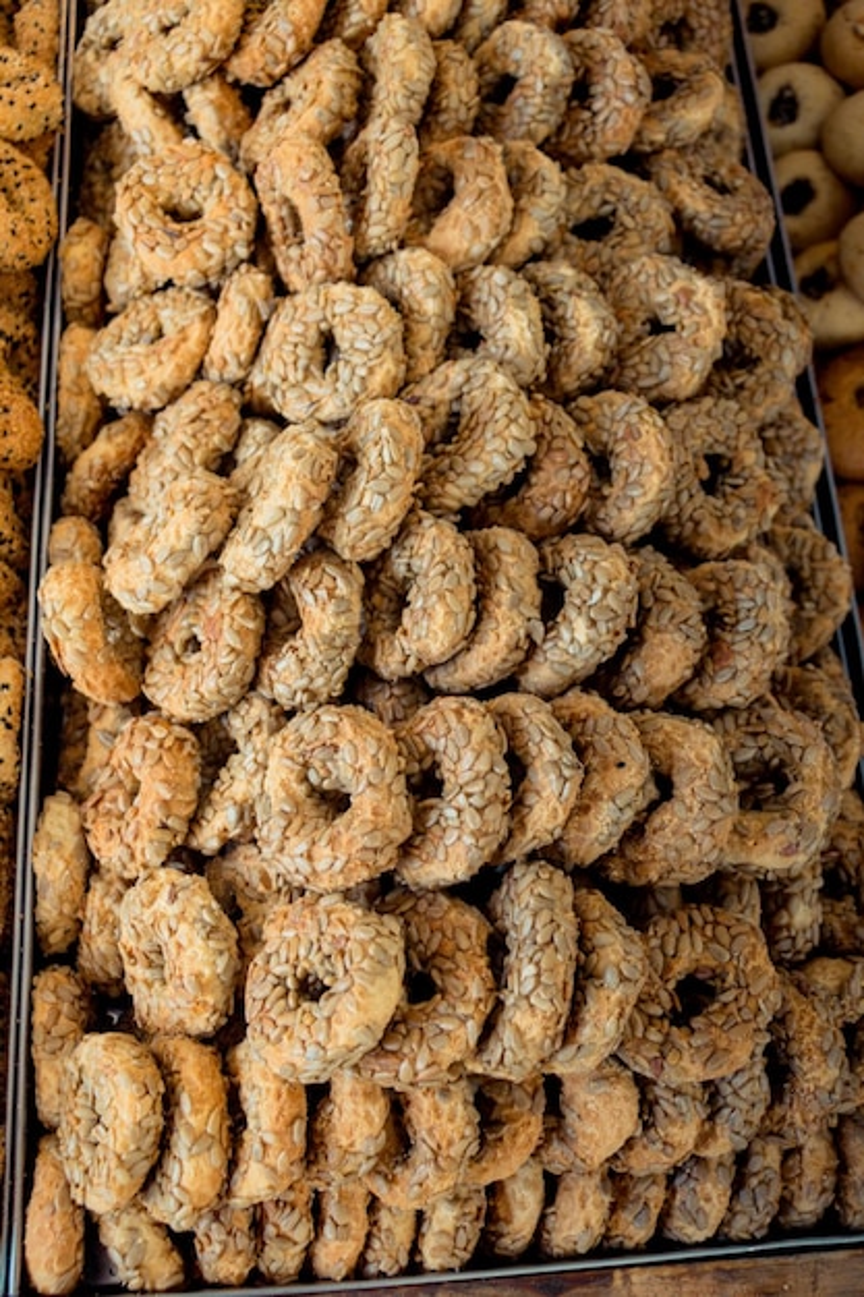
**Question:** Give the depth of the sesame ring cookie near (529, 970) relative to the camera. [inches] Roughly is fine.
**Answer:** 21

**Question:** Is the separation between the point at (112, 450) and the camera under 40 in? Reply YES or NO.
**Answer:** YES.

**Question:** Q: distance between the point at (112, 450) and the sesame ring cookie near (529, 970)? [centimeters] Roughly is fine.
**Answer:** 22

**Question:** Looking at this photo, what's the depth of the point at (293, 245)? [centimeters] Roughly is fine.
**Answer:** 62

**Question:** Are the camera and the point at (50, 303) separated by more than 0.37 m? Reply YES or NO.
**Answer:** YES.

